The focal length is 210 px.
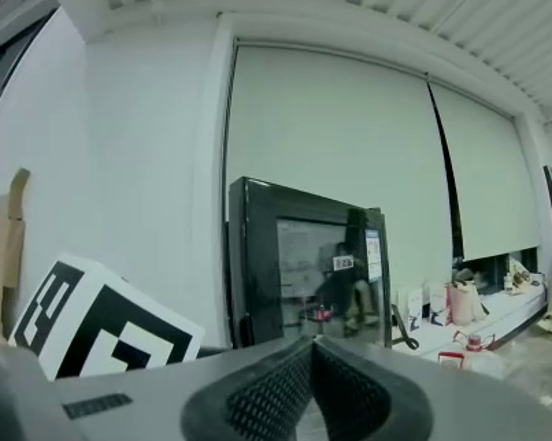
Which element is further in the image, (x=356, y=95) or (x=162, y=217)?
(x=356, y=95)

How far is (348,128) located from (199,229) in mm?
1181

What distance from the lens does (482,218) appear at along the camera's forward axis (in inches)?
52.82

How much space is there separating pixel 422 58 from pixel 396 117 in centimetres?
78.6

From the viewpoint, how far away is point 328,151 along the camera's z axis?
4.303 feet

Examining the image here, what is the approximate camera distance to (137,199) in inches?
40.18

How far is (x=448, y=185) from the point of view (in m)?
1.373

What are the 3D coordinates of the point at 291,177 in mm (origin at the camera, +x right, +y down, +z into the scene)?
(89, -267, 1266)

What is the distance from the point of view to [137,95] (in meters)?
1.111

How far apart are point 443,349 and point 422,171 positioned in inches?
50.51

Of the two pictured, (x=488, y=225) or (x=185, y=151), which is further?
(x=488, y=225)

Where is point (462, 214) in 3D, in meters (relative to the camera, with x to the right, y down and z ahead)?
(1.568, -0.071, 1.331)

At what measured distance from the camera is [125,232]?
0.994 metres

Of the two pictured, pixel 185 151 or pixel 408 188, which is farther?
pixel 408 188

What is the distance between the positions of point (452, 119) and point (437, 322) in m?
1.891

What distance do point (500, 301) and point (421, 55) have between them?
2.445 meters

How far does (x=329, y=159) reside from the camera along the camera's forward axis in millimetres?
1303

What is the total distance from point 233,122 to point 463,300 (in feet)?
6.513

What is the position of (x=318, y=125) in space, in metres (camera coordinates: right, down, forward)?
(0.275, -0.659, 1.335)

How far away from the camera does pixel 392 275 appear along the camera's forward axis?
1229 millimetres

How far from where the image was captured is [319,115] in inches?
53.04
